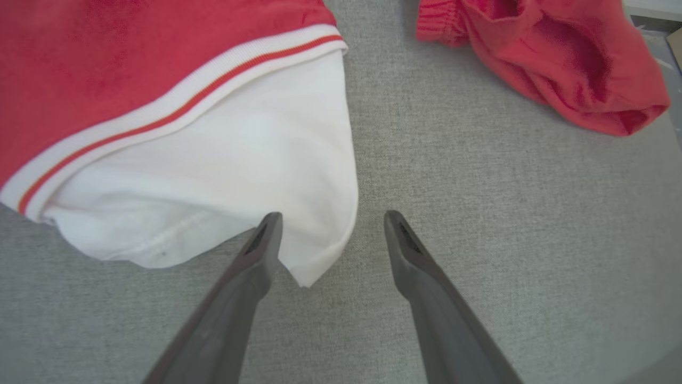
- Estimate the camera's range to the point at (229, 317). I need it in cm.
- 7 cm.
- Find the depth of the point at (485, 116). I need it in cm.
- 15 cm.
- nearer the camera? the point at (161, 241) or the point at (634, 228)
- The point at (161, 241).
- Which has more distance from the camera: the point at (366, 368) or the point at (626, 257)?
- The point at (626, 257).
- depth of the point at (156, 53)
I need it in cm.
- 11 cm.
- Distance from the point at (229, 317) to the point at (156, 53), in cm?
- 12 cm.
